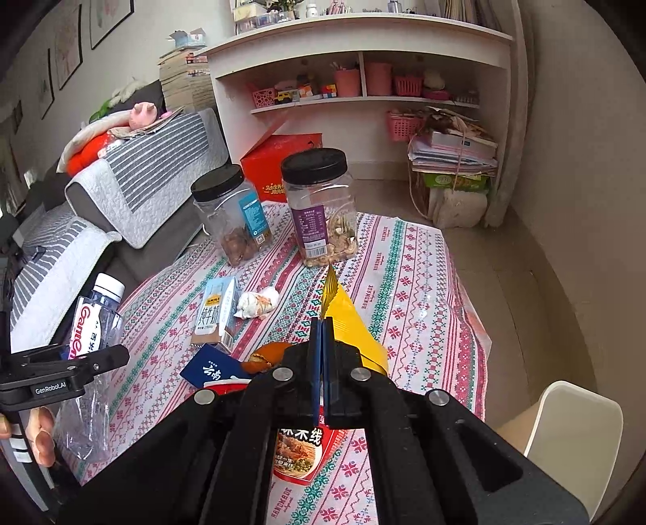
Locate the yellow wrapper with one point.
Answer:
[347,323]

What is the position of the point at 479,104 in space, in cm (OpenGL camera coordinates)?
(62.6, 64.3, -70.0)

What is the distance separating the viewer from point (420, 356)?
10.62 inches

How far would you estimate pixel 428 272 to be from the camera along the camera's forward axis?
35.9 cm

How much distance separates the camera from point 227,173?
35.9cm

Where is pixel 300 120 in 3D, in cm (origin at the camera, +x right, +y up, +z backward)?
(-11.5, 69.4, -105.2)

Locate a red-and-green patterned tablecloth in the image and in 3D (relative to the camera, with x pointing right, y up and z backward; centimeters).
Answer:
(408,279), at (12.4, -2.2, -35.2)

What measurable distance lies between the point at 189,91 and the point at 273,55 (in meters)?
0.468

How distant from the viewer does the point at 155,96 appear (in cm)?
73.1

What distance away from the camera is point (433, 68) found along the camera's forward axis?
0.691 meters

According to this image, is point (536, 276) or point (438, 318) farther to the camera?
point (536, 276)

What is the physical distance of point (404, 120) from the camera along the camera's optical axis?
844 mm

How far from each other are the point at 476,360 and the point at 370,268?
0.212m

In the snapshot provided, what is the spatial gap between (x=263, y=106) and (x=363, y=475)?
47.15 inches

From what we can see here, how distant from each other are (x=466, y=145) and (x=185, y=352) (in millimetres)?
934

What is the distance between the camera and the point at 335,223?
0.358 meters

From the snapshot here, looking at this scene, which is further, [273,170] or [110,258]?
[273,170]

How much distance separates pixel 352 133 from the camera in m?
1.074

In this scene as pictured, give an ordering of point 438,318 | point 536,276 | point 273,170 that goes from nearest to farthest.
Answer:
point 438,318 < point 536,276 < point 273,170
